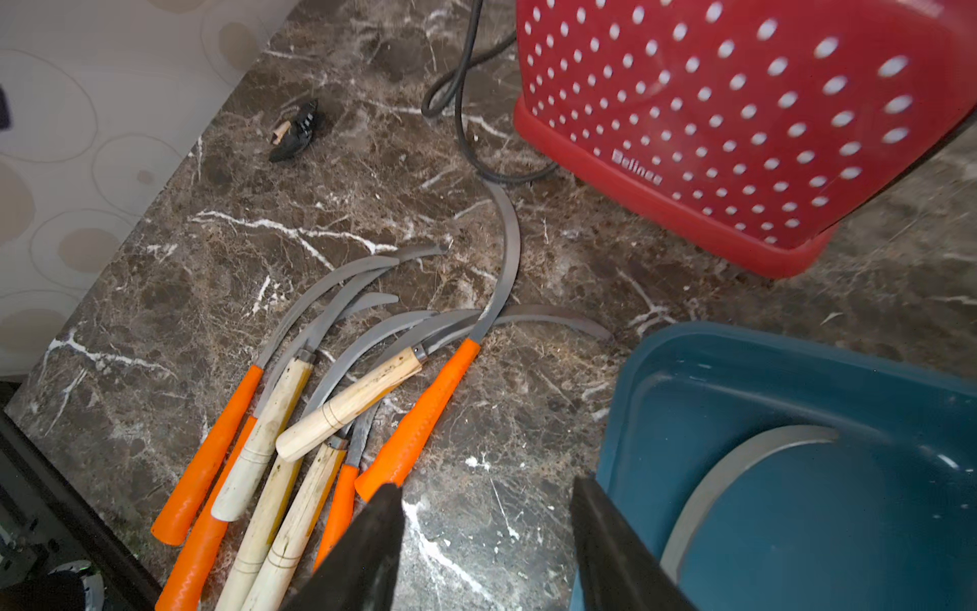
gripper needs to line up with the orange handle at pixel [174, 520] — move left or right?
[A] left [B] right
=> [A] left
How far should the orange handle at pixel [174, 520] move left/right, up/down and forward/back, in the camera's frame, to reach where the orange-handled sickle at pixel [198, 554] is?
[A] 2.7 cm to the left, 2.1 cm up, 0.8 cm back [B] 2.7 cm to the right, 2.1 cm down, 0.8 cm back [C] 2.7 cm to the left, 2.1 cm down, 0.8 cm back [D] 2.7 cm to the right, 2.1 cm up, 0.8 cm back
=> [B] 2.7 cm to the right, 2.1 cm down, 0.8 cm back
